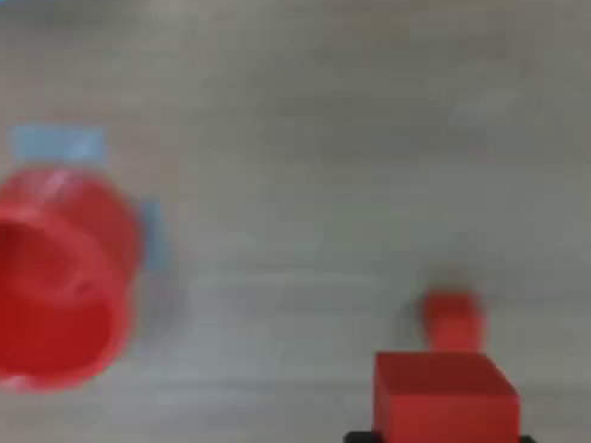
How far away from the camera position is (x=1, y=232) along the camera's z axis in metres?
0.364

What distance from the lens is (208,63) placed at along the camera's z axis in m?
0.341

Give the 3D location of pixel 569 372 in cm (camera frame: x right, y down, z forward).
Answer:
(15.3, 8.5, 41.3)

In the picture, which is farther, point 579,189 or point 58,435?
point 58,435

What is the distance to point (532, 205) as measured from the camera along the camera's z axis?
1.212ft

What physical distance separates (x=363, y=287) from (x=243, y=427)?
118 millimetres

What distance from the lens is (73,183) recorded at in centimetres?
36.3

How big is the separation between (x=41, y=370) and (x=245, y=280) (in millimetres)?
110

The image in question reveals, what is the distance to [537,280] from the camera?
15.27 inches

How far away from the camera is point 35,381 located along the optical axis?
1.113ft

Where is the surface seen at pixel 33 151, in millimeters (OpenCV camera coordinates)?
(-129, -34, 362)

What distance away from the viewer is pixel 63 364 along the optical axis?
0.344 m

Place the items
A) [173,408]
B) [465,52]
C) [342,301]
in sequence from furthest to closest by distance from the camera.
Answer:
[173,408] > [342,301] > [465,52]

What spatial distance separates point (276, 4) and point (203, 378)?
21.3 cm

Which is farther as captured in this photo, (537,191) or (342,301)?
(342,301)

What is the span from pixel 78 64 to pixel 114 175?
57 mm

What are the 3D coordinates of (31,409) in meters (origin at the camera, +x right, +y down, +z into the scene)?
(-0.154, 0.110, 0.432)

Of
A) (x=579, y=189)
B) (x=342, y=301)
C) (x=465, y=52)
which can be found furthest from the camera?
(x=342, y=301)

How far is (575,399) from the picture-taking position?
42.1 centimetres

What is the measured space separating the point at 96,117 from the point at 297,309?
5.69 inches

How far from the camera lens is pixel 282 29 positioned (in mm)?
334

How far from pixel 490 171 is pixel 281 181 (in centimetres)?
10.3

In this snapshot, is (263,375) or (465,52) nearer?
(465,52)
